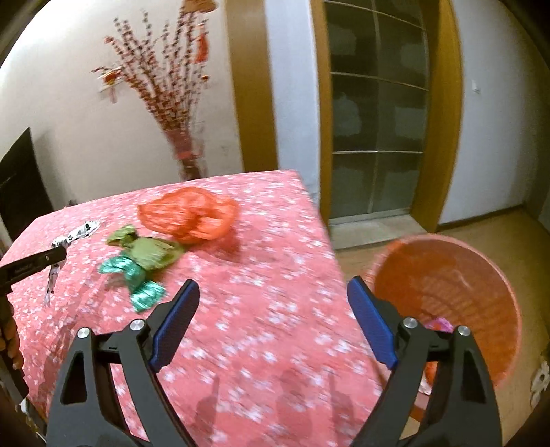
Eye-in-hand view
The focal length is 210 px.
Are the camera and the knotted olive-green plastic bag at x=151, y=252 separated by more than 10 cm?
Yes

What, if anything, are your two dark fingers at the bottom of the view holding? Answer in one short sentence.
They don't appear to be holding anything.

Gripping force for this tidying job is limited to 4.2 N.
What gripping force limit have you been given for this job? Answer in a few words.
4.2 N

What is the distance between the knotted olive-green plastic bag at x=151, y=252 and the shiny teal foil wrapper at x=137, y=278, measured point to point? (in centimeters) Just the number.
4.2

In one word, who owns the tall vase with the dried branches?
Unknown

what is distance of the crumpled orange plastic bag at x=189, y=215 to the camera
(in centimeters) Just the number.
28.3

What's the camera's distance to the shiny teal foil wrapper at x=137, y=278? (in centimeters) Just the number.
21.2

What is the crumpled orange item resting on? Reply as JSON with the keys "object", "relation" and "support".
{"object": "crumpled orange item", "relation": "on", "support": "table"}

